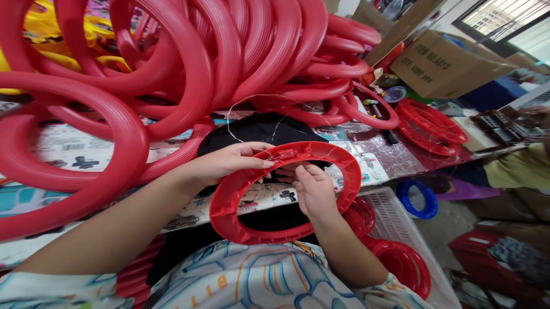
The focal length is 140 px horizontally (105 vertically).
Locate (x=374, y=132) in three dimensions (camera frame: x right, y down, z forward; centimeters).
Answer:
(31.0, -9.6, 44.8)

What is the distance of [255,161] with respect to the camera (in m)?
0.18

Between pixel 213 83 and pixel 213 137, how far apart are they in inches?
4.98

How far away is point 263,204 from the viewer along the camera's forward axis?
262 millimetres

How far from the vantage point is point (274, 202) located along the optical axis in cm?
26.8

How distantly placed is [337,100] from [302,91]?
135mm

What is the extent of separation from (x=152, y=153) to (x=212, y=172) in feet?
0.61

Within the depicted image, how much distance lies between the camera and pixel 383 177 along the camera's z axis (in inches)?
14.45

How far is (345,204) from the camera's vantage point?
0.30 meters

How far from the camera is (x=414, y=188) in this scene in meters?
1.08

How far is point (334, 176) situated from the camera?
1.080 ft

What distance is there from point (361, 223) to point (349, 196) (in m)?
0.63

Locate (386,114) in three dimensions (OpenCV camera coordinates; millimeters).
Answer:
(362, -180, 467)

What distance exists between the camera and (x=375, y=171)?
369mm

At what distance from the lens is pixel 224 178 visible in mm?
190

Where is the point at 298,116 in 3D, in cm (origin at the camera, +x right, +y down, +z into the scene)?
(5.1, -12.5, 34.7)

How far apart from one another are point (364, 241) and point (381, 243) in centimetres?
8.6
